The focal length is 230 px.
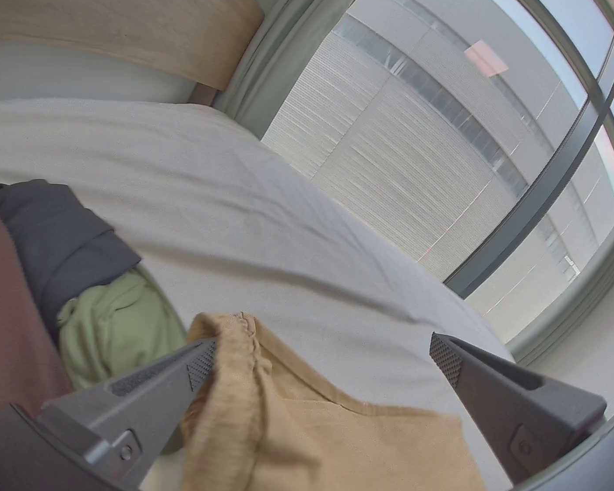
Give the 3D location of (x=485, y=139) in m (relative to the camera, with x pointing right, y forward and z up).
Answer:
(0.902, 0.876, 0.525)

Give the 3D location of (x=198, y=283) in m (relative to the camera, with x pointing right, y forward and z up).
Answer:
(-0.121, 0.242, -0.044)

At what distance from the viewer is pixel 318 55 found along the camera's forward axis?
0.836m

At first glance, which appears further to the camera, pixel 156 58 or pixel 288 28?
pixel 288 28

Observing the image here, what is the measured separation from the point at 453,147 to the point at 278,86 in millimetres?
873

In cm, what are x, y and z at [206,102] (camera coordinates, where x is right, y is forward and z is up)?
(-44.2, 81.8, 60.4)

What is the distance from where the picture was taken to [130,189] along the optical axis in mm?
259

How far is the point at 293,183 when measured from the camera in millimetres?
744

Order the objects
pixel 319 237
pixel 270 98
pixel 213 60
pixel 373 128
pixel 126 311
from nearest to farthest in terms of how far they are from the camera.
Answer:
pixel 126 311
pixel 319 237
pixel 213 60
pixel 270 98
pixel 373 128

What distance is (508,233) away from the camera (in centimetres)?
97.9

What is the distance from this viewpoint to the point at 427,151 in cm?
95.4

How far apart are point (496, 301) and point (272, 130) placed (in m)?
1.619

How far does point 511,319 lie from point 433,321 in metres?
1.205

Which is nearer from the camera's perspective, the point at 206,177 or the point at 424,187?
the point at 206,177

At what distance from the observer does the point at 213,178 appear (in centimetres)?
43.0

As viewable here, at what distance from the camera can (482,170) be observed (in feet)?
3.100

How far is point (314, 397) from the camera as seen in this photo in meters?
0.207

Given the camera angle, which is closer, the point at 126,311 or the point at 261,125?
the point at 126,311

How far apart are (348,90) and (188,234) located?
982 mm

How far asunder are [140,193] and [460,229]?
4.473 feet

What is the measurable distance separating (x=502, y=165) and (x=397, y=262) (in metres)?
0.856

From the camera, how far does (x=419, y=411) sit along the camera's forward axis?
0.904 ft

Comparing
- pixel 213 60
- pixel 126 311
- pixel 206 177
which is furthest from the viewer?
pixel 213 60
